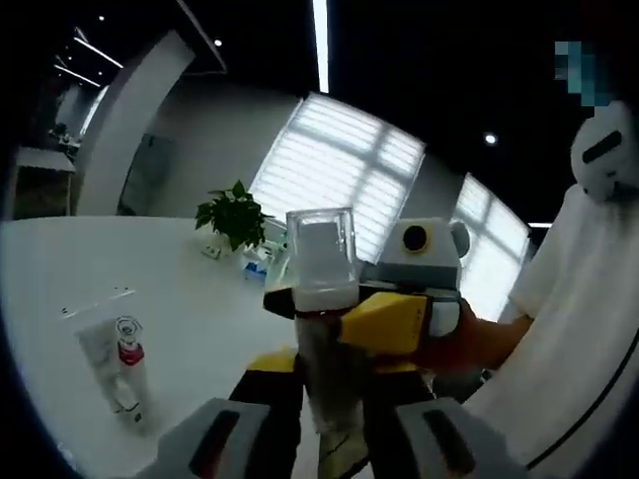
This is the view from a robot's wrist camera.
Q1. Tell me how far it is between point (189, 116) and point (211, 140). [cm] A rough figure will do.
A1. 68 cm.

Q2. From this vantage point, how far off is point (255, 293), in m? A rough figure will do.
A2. 0.83 m.

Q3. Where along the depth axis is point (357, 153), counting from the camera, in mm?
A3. 2386 mm.

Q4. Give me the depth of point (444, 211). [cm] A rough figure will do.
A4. 241 cm.

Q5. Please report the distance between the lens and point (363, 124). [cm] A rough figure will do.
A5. 237 cm.

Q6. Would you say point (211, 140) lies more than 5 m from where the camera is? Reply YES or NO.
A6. NO.

